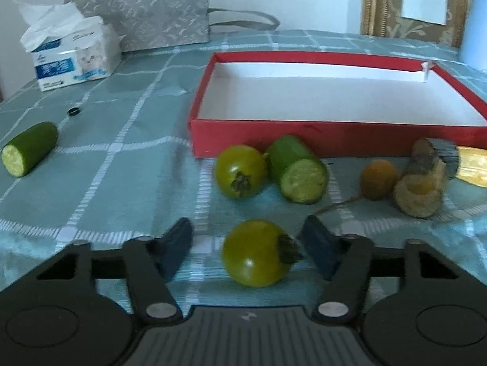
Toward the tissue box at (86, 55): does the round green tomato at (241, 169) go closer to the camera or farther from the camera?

farther

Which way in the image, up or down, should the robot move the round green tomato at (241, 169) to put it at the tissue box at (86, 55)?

up

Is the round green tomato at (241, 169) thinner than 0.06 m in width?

yep

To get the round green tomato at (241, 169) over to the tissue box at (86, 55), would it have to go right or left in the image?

left

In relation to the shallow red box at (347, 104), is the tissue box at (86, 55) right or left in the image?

left

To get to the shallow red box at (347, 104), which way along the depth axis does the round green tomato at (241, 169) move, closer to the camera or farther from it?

farther

